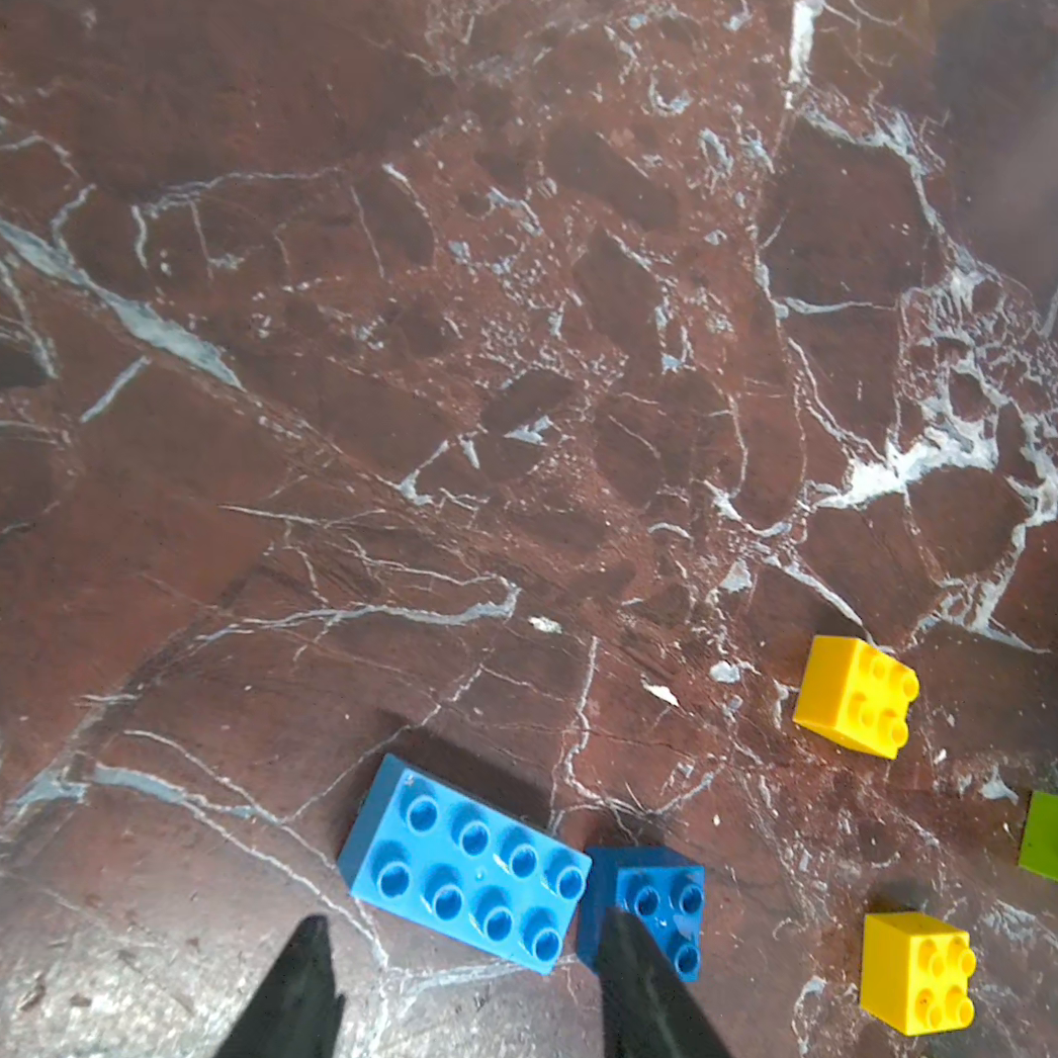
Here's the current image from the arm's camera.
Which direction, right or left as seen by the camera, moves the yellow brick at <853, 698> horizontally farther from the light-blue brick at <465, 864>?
right
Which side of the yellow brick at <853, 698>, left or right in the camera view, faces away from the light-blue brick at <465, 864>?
right
